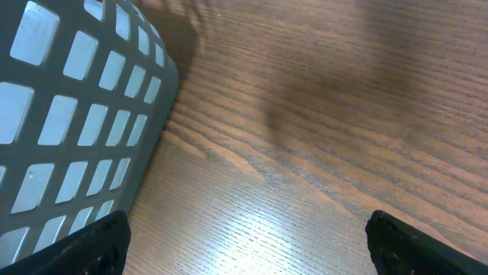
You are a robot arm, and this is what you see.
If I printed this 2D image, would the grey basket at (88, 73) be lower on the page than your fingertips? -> no
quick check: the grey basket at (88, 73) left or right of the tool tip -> left
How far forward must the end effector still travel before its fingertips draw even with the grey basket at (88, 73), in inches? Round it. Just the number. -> 2
